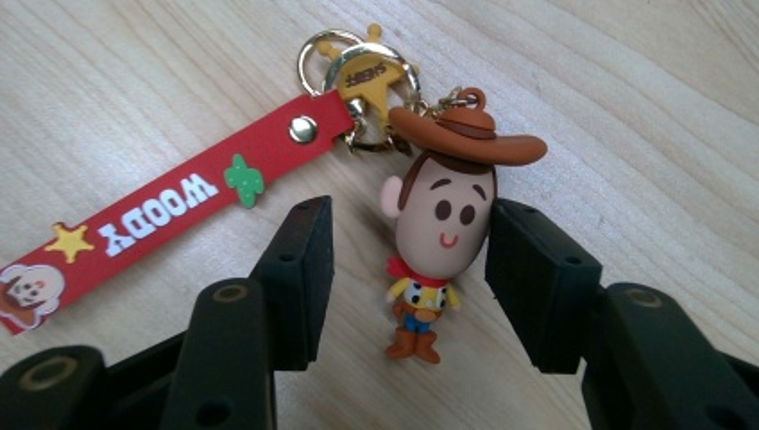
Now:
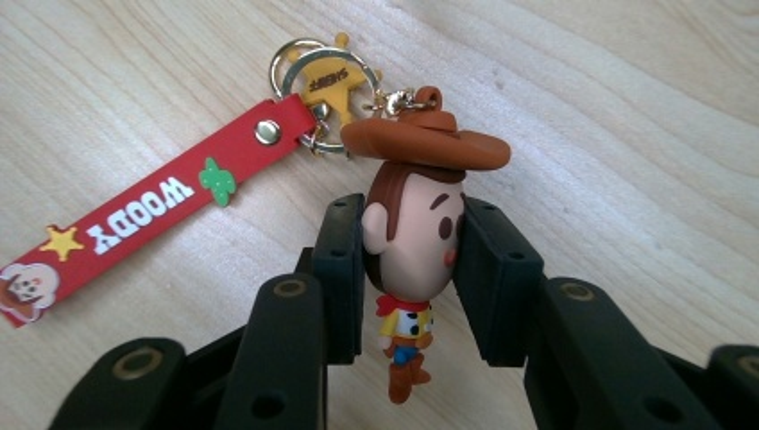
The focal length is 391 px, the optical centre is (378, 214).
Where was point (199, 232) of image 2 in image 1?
[221, 233]
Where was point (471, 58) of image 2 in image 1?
[511, 59]
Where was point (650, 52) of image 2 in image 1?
[688, 62]
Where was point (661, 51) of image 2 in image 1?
[699, 60]
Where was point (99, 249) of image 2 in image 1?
[111, 251]
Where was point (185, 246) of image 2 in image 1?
[204, 248]
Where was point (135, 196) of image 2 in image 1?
[153, 193]
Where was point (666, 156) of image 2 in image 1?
[701, 167]
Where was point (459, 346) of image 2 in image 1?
[491, 357]
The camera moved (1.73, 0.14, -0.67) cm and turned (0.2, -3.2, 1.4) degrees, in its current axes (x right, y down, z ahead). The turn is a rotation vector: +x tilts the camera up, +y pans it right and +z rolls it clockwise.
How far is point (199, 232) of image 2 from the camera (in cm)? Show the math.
Same point in image 1: (221, 233)
Lens distortion: small
Corrected for the turn = (221, 233) rotated by (-0.2, 3.2, -1.4) degrees = (246, 237)
Parallax in x = 246 − 199 = 47 px
Pixels from centre = 246 − 378 = -132 px
Depth = (focal length × move right − pixels from centre × move ahead) / parallax = (391 × 1.73 − (-132) × (-0.67)) / 47 = (676.43 − 88.44) / 47 = 587.99 / 47 = 12.5 cm
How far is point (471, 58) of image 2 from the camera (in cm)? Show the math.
Same point in image 1: (511, 59)
Lens distortion: small
Corrected for the turn = (511, 59) rotated by (-0.2, 3.2, -1.4) degrees = (532, 54)
Parallax in x = 532 − 471 = 61 px
Pixels from centre = 532 − 378 = 154 px
Depth = (focal length × move right − pixels from centre × move ahead) / parallax = (391 × 1.73 − 154 × (-0.67)) / 61 = (676.43 − (-103.18)) / 61 = 779.61 / 61 = 12.8 cm
